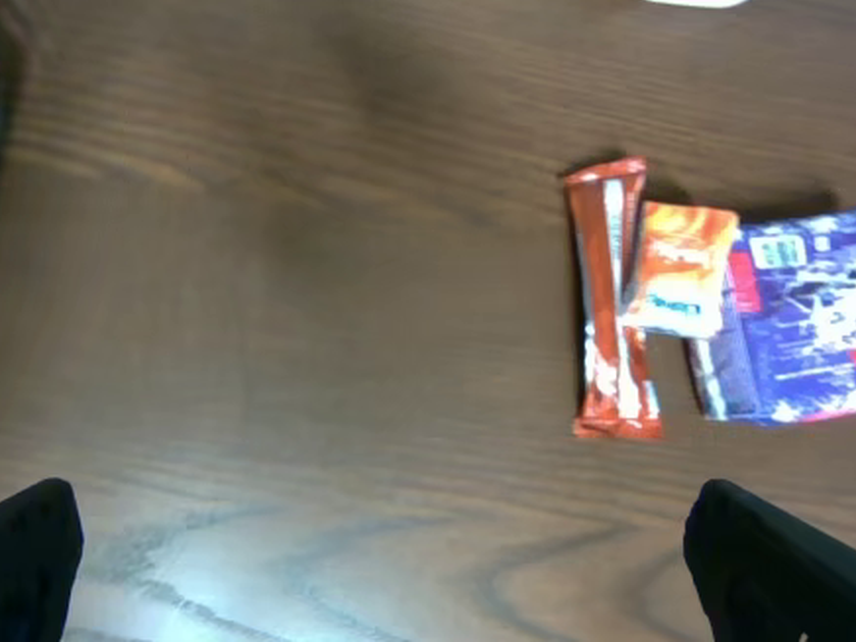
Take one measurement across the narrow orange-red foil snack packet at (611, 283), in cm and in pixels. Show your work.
Actual size ≈ 17.0 cm
Edge pixels: (608, 164), (617, 435)
Apparent size = √((617 - 608)² + (435 - 164)²) = 271 px
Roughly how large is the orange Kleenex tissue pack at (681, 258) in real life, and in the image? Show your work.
Actual size ≈ 7.5 cm
Edge pixels: (670, 333), (690, 207)
Apparent size = √((690 - 670)² + (333 - 207)²) = 128 px
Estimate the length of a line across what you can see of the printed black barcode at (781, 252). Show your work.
Actual size ≈ 3.3 cm
Edge pixels: (752, 252), (805, 252)
Apparent size = 805 - 752 = 53 px
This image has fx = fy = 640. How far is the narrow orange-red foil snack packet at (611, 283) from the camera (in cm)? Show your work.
Distance from the camera = focal length × actual size / apparent size = 640 × 17.0 / 271 = 40.1 cm
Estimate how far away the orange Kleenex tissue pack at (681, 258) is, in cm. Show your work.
Distance from the camera = focal length × actual size / apparent size = 640 × 7.5 / 128 = 37.5 cm
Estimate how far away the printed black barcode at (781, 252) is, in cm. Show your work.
Distance from the camera = focal length × actual size / apparent size = 640 × 3.3 / 53 = 39.8 cm
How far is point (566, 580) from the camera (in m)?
0.384
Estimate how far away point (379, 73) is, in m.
0.420
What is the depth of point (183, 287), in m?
0.378
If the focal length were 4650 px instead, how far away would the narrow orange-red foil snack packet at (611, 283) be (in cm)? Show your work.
Distance from the camera = focal length × actual size / apparent size = 4650 × 17.0 / 271 = 291.7 cm
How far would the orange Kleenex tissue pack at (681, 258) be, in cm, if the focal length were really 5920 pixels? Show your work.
Distance from the camera = focal length × actual size / apparent size = 5920 × 7.5 / 128 = 346.9 cm
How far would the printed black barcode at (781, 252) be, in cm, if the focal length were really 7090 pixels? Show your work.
Distance from the camera = focal length × actual size / apparent size = 7090 × 3.3 / 53 = 441.5 cm
